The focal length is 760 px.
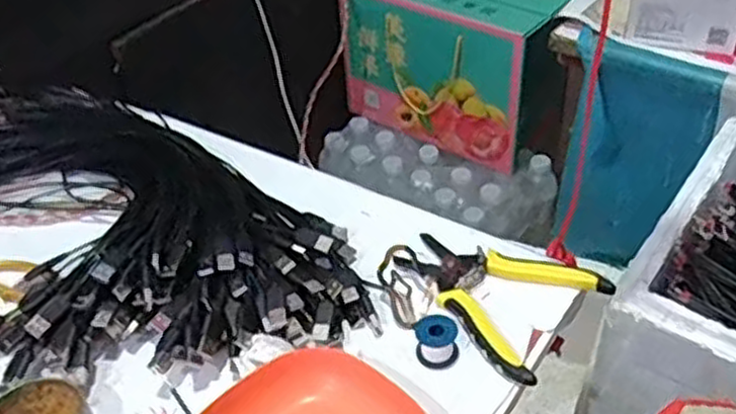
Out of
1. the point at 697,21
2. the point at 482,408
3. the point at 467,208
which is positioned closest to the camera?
the point at 482,408

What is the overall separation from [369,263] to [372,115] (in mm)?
676

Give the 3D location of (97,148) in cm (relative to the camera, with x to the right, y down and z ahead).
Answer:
(-24.5, -5.3, 71.7)

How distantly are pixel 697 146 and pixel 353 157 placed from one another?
55.3 centimetres

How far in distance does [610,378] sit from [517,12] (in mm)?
581

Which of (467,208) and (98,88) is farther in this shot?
(467,208)

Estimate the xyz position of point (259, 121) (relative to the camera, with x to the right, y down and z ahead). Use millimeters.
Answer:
(-190, -150, 1373)

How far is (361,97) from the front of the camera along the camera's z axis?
49.97 inches

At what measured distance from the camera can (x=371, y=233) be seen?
65.0 centimetres

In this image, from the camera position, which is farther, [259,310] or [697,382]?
[697,382]

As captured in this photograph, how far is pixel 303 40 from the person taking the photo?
3.515 ft

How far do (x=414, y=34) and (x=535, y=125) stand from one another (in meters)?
0.234

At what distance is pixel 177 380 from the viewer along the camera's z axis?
540 mm

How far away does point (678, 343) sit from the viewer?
0.574m

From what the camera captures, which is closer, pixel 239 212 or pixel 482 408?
pixel 482 408

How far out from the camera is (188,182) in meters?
0.647

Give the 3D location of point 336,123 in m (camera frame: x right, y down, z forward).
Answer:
(-0.050, -0.137, 1.273)

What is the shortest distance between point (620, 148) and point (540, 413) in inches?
15.88

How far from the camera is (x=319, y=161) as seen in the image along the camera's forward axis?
4.032 ft

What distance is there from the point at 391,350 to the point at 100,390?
202 millimetres

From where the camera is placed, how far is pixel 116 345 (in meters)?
0.572

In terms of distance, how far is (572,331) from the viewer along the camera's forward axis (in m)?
1.125

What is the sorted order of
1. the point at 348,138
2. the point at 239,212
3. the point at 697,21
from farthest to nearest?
1. the point at 348,138
2. the point at 697,21
3. the point at 239,212
